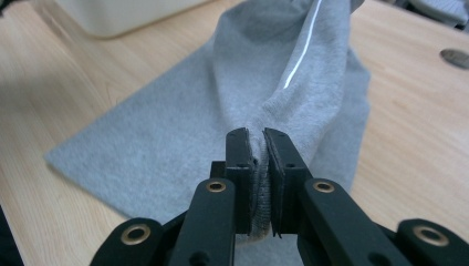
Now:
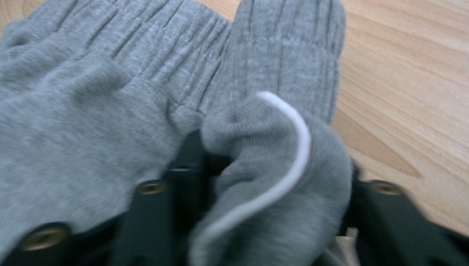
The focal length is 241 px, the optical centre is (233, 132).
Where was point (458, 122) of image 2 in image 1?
[397, 59]
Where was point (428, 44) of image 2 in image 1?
[388, 41]
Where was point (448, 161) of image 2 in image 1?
[393, 67]
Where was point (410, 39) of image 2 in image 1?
[381, 39]
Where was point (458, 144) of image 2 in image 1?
[396, 64]
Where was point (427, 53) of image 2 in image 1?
[387, 43]
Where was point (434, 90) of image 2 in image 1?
[389, 51]
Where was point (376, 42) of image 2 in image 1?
[369, 38]
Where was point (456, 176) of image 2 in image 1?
[395, 70]
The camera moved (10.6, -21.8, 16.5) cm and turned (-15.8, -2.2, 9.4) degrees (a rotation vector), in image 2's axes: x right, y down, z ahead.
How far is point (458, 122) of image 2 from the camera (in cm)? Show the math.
Same point in image 1: (397, 59)
Lens distortion: small
With the camera's turn undone = (397, 59) rotated by (15.8, 2.2, -9.4) degrees = (416, -60)
Parallax in y = -60 - 122 = -182 px
Pixels from centre = -60 - 132 = -192 px
Depth = (focal length * move down - pixels from centre * move ahead) / parallax = (241 * (-21.8) - (-192) * 16.5) / (-182) = (-5253.8 - (-3168)) / (-182) = -2085.8 / (-182) = 11.5 cm
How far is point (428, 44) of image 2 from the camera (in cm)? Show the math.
Same point in image 1: (388, 41)
Lens distortion: small
With the camera's turn undone = (388, 41) rotated by (15.8, 2.2, -9.4) degrees = (405, -83)
Parallax in y = -83 - 44 = -127 px
Pixels from centre = -83 - 132 = -215 px
Depth = (focal length * move down - pixels from centre * move ahead) / parallax = (241 * (-21.8) - (-215) * 16.5) / (-127) = (-5253.8 - (-3547.5)) / (-127) = -1706.3 / (-127) = 13.4 cm
